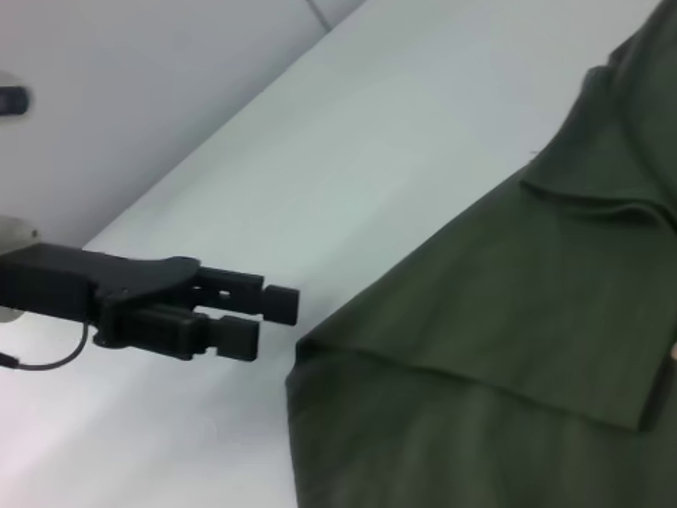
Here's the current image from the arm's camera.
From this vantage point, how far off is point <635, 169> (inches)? about 16.1in
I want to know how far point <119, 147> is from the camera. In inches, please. about 30.1in
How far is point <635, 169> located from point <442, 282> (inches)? about 4.2in
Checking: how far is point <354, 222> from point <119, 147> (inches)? about 12.6in
